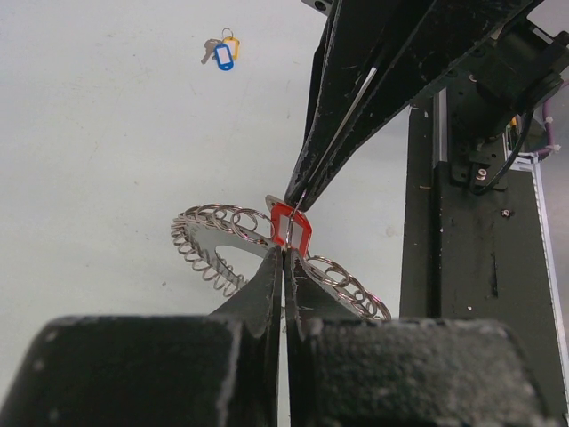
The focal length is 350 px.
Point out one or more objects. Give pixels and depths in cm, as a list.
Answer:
- yellow key [235,44]: 52.5 cm

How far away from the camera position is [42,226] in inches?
15.45

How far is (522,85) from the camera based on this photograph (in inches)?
13.74

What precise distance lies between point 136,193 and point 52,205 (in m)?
0.096

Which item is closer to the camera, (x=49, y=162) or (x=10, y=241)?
(x=10, y=241)

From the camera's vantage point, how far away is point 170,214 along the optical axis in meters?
0.403

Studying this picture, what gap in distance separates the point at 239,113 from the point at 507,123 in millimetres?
341

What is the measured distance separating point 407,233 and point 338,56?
0.316 m

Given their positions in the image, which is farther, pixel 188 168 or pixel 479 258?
pixel 188 168

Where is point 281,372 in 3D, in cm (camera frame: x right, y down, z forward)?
(-0.2, 4.0, 8.9)

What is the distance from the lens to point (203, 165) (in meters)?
0.433

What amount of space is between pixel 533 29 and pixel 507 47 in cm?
2.4

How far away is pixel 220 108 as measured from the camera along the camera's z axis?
47.2 cm

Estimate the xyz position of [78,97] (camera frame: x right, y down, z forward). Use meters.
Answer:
(-0.287, -0.163, 0.472)

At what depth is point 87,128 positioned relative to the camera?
452 millimetres

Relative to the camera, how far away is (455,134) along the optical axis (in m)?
0.449

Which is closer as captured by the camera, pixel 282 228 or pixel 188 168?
pixel 282 228

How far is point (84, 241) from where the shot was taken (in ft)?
1.268
